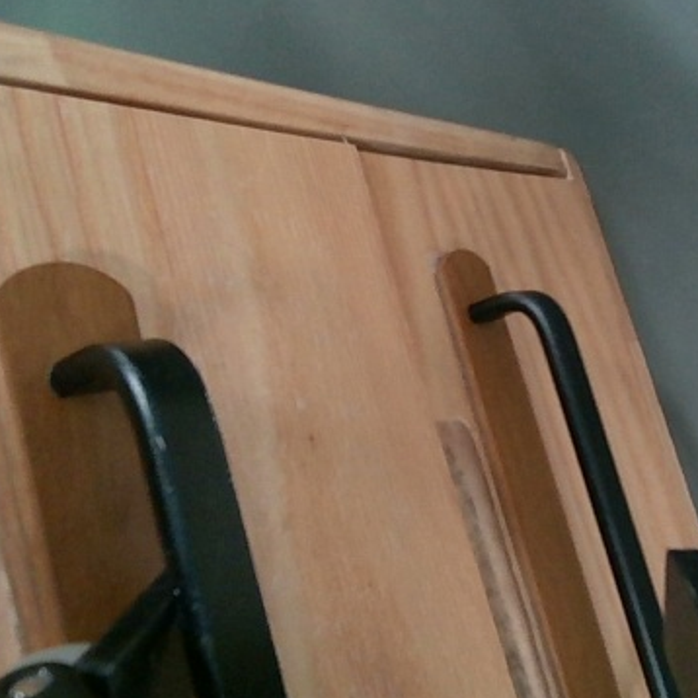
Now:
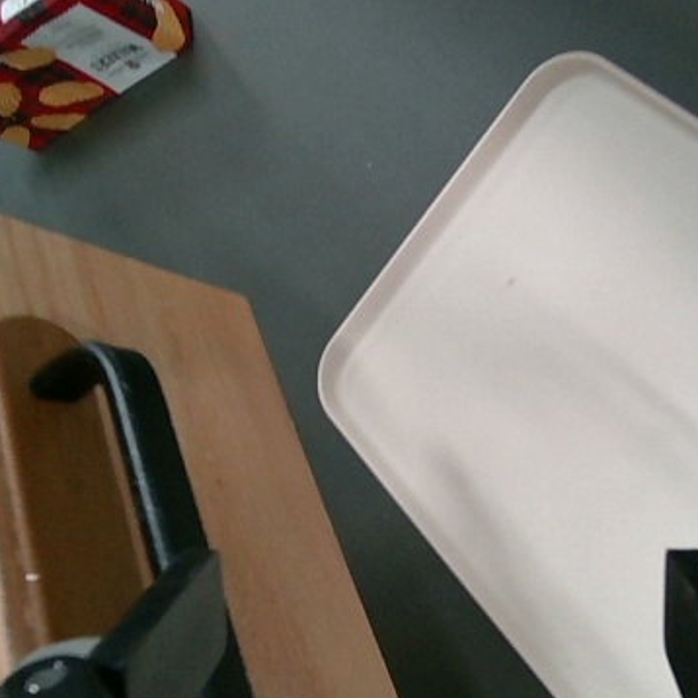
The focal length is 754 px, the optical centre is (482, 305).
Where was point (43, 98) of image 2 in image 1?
out of view
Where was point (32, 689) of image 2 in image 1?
on the gripper
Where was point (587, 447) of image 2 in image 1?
out of view
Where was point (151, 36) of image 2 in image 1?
out of view
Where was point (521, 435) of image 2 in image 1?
out of view
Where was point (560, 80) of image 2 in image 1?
out of view
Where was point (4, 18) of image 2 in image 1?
out of view
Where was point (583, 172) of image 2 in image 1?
out of view
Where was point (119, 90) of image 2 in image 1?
out of view
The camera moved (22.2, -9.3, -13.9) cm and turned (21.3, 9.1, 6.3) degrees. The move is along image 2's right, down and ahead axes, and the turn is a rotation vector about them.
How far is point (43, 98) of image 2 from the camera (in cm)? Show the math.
In image 1: out of view, so can't triangulate
Depth by eye ≈ 62.8 cm
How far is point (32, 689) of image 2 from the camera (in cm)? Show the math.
In image 1: it moves with the camera, so can't triangulate
Depth by eye ≈ 9.4 cm
